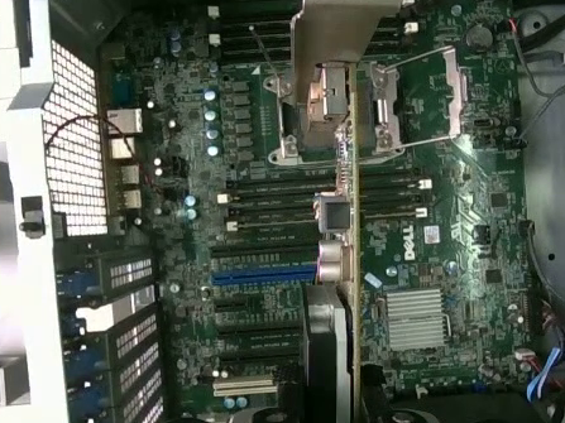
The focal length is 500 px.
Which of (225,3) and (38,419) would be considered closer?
(38,419)

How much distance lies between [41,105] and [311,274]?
216 millimetres

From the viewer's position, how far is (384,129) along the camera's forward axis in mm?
375

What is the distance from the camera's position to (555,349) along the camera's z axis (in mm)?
283

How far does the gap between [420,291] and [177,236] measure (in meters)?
0.188

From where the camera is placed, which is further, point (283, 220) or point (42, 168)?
point (283, 220)

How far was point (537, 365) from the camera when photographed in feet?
1.198

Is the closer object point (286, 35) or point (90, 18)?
point (90, 18)

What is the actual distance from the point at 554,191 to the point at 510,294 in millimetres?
92

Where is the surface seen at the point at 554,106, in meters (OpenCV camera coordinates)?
(0.216, -0.083, 0.387)

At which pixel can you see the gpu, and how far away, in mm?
[330, 352], 132 mm

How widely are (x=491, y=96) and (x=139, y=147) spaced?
267 mm

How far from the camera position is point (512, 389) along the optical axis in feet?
1.215

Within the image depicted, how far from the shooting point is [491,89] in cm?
37.8

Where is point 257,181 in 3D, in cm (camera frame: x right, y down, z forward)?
(-1.9, -2.2, 37.6)

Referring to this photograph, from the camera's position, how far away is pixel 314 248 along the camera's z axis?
1.227 feet

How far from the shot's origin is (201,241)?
0.380 metres

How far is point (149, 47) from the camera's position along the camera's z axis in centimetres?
38.3
